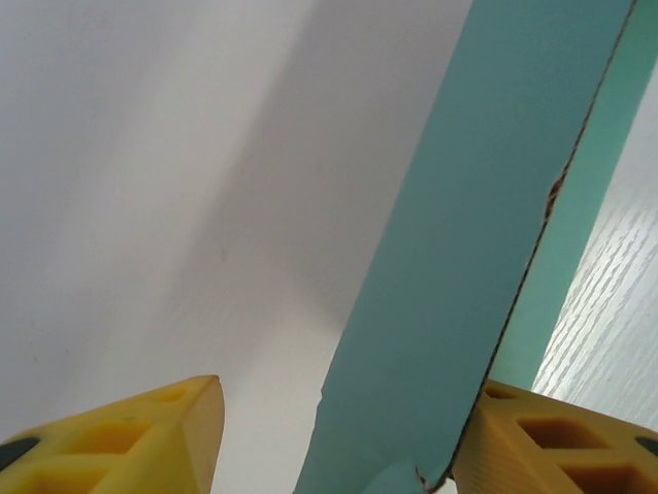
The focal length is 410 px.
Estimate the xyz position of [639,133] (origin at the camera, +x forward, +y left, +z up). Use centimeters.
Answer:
(19.6, -15.1, 5.5)

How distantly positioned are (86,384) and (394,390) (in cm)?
19.8

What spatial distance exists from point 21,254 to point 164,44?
0.135 m

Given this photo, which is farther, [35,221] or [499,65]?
[35,221]

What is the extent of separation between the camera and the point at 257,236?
207 mm

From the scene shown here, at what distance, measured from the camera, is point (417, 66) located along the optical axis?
20.4cm

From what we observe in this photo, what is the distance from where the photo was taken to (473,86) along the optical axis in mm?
86

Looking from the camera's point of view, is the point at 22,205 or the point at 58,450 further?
the point at 22,205

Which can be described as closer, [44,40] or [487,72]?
[487,72]

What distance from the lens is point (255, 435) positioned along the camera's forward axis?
0.672ft

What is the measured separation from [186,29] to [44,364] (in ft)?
0.631

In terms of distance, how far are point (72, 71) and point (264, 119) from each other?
10.8 cm

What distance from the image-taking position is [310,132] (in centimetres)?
20.6

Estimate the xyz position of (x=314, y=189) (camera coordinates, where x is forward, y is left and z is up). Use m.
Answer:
(0.206, 0.008, 0.029)

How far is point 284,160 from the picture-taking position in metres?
0.207

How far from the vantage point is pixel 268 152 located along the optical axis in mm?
207

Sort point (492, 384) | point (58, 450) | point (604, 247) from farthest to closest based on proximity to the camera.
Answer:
point (604, 247), point (492, 384), point (58, 450)

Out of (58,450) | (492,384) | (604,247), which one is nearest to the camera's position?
(58,450)

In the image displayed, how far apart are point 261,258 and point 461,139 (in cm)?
14.0

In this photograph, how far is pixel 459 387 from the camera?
0.070 metres

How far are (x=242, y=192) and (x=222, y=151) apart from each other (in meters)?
0.024

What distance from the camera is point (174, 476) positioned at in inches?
2.65

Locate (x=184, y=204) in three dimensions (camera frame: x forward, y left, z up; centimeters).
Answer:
(20.9, 7.5, 2.2)
